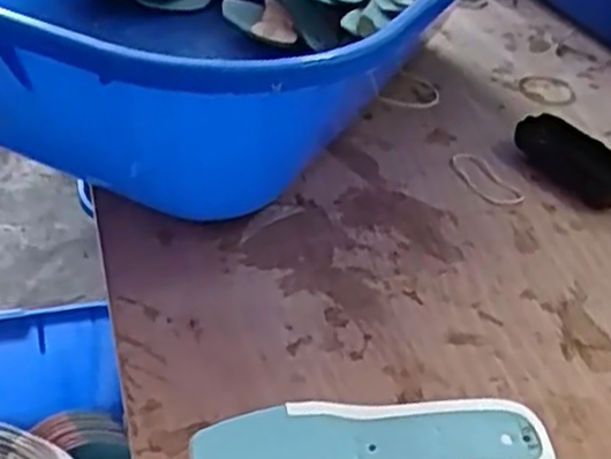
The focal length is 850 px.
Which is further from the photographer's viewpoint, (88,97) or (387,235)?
(387,235)

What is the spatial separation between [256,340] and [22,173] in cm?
141.4

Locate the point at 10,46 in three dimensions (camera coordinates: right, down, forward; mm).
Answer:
(-157, -97, 455)

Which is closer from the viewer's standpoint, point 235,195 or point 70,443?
point 235,195

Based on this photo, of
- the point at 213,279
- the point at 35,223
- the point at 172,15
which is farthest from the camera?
the point at 35,223

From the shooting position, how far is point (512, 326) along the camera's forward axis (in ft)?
1.86

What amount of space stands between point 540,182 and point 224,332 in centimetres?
31.9

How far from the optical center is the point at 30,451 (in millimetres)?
1112

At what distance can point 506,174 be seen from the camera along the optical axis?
28.03 inches

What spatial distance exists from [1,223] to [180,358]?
1265mm

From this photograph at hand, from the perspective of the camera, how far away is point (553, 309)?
1.913ft

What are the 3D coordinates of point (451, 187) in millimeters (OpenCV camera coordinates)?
(118, -34, 692)

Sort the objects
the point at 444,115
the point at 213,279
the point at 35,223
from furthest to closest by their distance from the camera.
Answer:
the point at 35,223
the point at 444,115
the point at 213,279

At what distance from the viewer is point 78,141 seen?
0.54 meters

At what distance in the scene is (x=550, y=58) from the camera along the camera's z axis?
0.91 metres

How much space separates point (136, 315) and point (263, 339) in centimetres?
7.9

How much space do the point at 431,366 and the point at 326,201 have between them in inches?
6.97

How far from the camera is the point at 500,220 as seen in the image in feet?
2.15

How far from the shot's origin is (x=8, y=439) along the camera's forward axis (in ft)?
3.70

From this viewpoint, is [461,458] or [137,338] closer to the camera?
[461,458]

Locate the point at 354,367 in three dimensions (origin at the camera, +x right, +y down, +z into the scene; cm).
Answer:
(3.0, 8.4, 52.2)

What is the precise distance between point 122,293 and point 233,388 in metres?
0.10

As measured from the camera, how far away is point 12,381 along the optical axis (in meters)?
1.25
